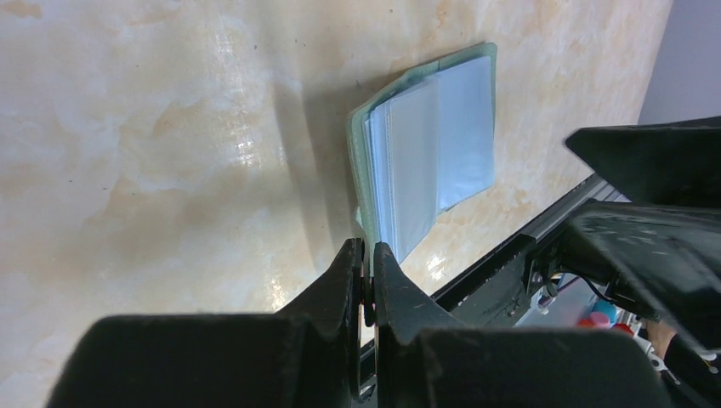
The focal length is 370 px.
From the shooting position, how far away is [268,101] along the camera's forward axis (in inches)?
6.08

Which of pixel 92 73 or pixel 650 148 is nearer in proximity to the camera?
pixel 92 73

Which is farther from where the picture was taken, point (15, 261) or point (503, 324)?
point (503, 324)

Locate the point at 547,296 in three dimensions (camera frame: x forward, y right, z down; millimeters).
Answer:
(514, 255, 130)

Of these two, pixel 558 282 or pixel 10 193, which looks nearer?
pixel 10 193

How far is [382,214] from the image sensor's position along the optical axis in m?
0.179

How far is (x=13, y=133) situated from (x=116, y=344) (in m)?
0.113

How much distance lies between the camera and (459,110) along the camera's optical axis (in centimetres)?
23.4

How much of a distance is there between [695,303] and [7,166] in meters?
0.255

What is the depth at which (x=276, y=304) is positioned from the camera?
19.3 cm

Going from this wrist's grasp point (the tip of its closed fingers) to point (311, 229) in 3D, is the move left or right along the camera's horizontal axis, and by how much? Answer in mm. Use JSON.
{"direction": "left", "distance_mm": 29}

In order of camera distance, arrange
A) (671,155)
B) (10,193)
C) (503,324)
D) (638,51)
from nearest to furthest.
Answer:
(10,193), (671,155), (503,324), (638,51)

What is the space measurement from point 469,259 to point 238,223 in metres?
0.231

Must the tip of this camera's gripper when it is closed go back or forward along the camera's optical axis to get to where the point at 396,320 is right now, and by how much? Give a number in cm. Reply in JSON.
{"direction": "back", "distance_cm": 7.7}

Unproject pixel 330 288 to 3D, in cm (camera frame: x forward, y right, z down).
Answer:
(9.3, -0.9, 2.1)

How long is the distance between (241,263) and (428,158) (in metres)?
0.116

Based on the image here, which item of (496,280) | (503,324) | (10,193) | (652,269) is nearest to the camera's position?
(10,193)

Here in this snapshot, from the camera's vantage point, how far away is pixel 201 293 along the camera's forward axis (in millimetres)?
162

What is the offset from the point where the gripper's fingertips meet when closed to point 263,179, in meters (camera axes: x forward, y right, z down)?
(0.015, -0.046, -0.030)

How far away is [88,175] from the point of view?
12.0 centimetres

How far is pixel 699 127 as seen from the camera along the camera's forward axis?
17.6cm

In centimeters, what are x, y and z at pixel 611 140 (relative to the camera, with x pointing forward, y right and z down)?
(19.1, 12.9, -3.3)

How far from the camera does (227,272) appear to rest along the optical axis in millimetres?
167

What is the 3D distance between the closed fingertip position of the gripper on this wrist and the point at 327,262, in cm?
6.5

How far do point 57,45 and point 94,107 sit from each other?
0.019 meters

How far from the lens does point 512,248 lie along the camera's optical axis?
1.285ft

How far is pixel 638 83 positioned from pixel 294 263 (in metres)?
0.570
